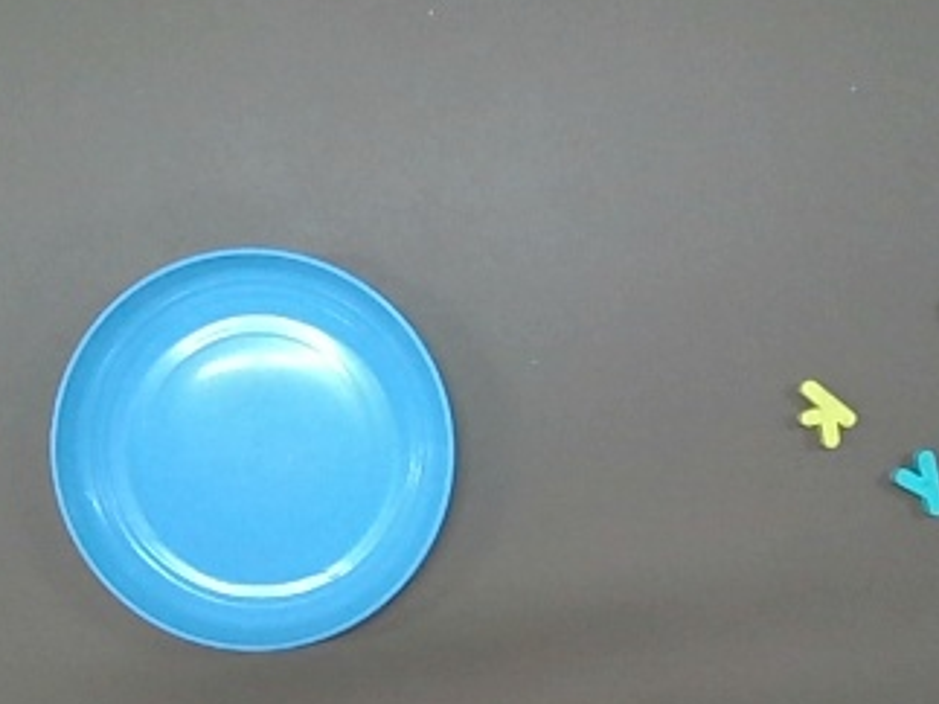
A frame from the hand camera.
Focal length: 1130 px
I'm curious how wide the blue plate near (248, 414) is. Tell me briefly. 7.7 inches, roughly.
